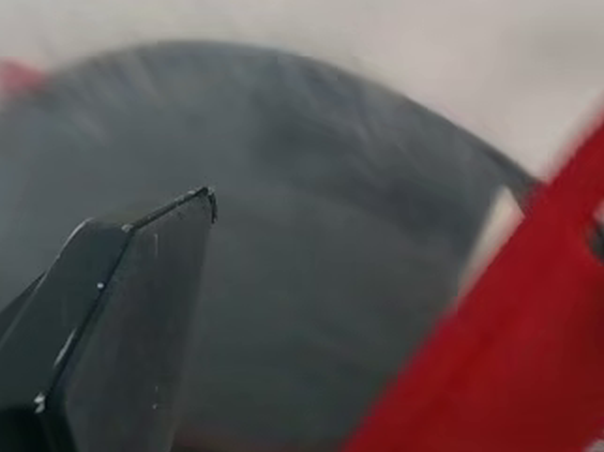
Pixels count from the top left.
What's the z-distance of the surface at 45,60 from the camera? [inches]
The surface at 45,60 sits about 11.3 in away.
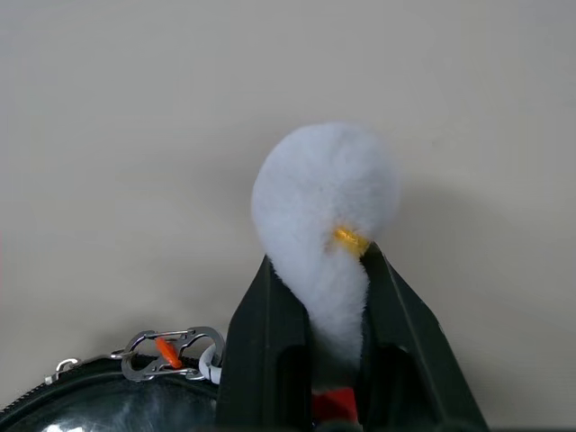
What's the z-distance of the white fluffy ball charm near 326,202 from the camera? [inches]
The white fluffy ball charm near 326,202 sits about 2.6 in away.
